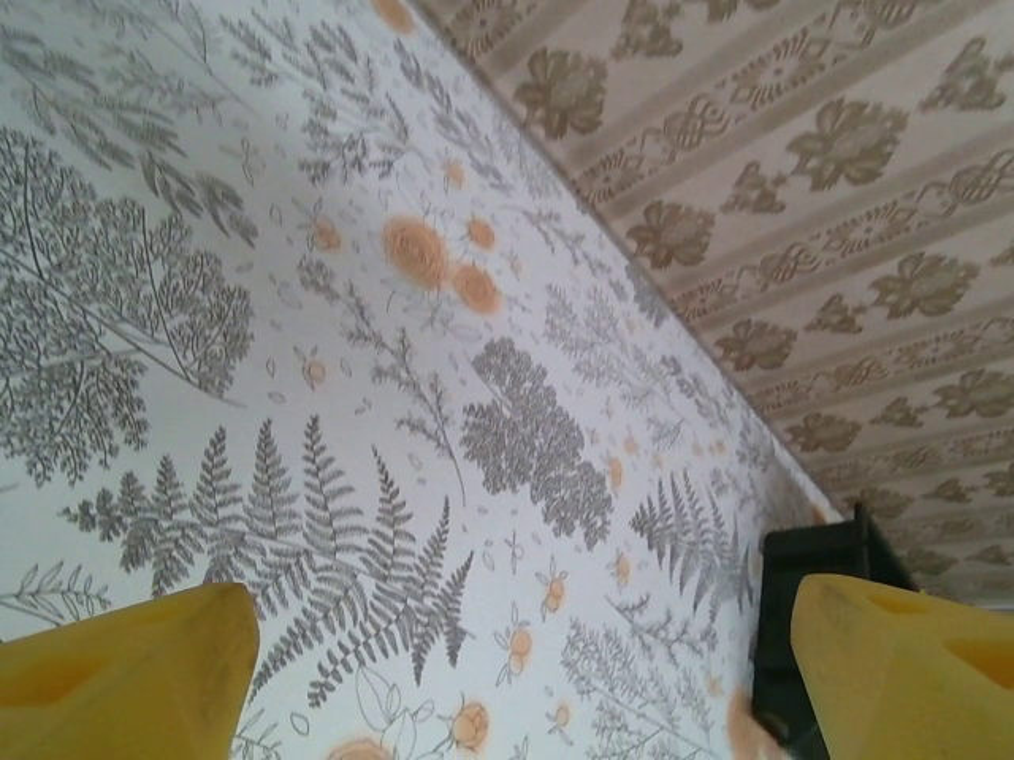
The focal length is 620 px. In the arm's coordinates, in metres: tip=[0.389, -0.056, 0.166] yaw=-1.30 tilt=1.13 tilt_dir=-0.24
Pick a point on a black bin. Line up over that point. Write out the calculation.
Black bin: at (778, 630)
Where the gripper would land: (169, 646)
Error right in the picture ≈ 0.400 m
Error up in the picture ≈ 0.022 m
Picture right, in the arm's axes = (cos(yaw), sin(yaw)) = (cos(-1.30), sin(-1.30)) = (0.267, -0.964)
Picture up, in the arm's axes = (-sin(yaw), cos(yaw)) = (0.964, 0.267)
Move = error right × picture right + error up × picture up = 0.400 × (0.267, -0.964) + 0.022 × (0.964, 0.267) = (0.128, -0.380) m
Target = tip + move = (0.389, -0.056) + (0.128, -0.380) = (0.517, -0.436) m
Length of the move = √(0.128² + (-0.380)²) = 0.401 m
Lined up already (within 0.02 m)? 0.401 ≥ 0.02, so no
